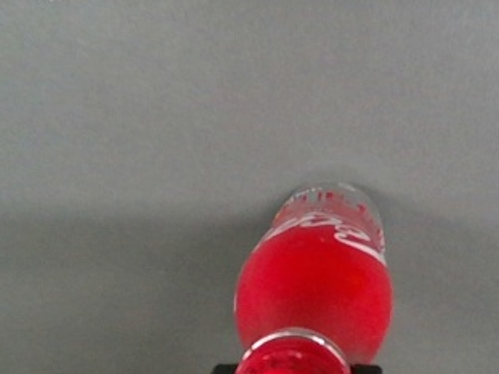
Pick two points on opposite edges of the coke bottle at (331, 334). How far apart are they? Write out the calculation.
Real span ≈ 4.4 cm
Edges: (237, 327), (383, 338)
Span in the image = √((383 - 237)² + (338 - 327)²) = 146 px
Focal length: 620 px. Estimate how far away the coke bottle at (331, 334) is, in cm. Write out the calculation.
Distance from the camera = focal length · real span / span in the image = 620 · 4.4 / 146 = 18.7 cm
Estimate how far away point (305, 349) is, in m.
0.135
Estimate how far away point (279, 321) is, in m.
0.170
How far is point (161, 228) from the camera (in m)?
0.323
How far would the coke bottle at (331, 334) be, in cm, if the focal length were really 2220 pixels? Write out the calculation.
Distance from the camera = focal length · real span / span in the image = 2220 · 4.4 / 146 = 66.9 cm
